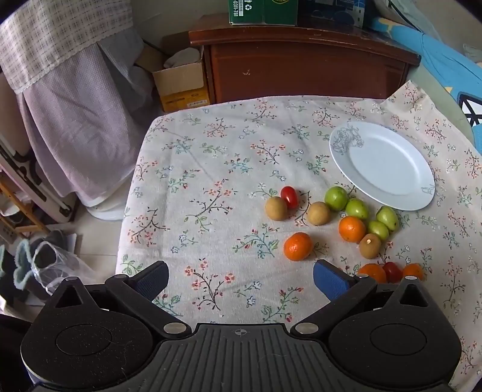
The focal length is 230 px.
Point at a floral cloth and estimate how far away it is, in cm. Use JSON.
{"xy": [208, 169], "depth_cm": 32.4}
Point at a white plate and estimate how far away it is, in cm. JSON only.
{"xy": [374, 157], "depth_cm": 32.7}
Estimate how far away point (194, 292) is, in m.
0.223
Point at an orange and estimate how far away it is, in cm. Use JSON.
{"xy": [297, 248], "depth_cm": 22.2}
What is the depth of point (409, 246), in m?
0.236
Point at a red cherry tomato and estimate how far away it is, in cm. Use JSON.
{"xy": [288, 194], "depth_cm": 27.4}
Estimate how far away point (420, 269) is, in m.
0.194
